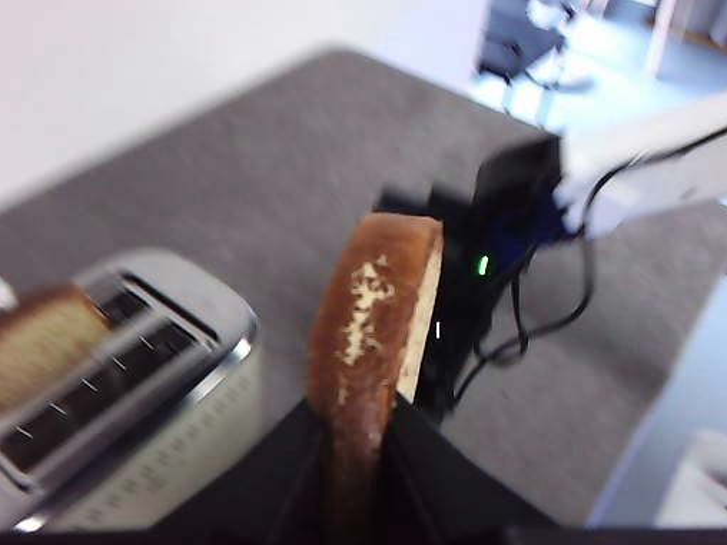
Weighing the bread at pixel 371,316 against the cream toaster at pixel 99,402 for camera distance, the nearer is the bread.
Seen from the camera, point 691,233 lies at a depth of 90 centimetres.
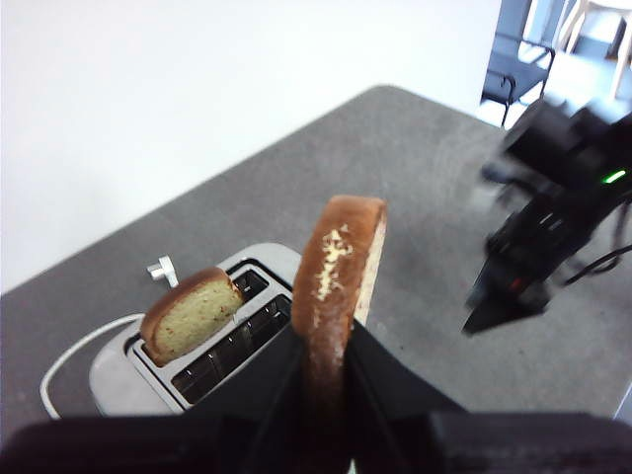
Weighing the toaster at pixel 119,370 against point 60,197 for camera distance, the nearer is the toaster at pixel 119,370.
Seen from the camera, point 509,58 lies at a depth of 209 centimetres.
